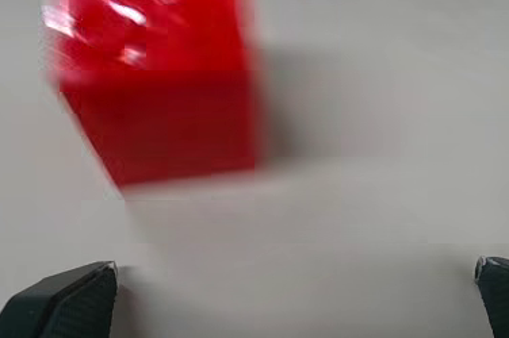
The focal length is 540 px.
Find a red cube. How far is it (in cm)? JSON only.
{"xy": [150, 69], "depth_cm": 8.2}
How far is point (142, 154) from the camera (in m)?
0.100
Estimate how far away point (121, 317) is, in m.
0.100
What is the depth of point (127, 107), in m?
0.088
